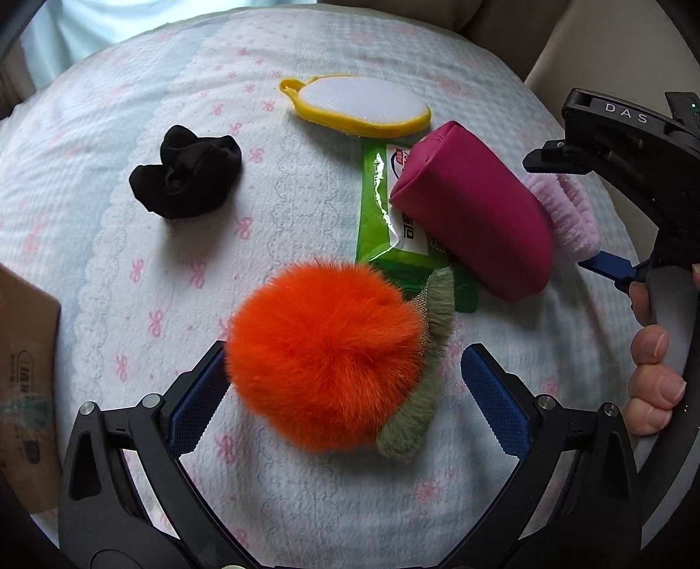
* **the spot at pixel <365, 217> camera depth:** 15.3 centimetres.
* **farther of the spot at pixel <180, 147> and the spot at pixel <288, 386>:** The spot at pixel <180, 147>.
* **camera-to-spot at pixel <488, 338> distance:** 14.3 centimetres.
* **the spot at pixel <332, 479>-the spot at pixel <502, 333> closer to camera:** The spot at pixel <332, 479>.
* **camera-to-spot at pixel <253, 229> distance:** 15.2 centimetres.
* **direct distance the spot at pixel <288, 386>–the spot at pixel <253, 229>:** 10.7 centimetres.
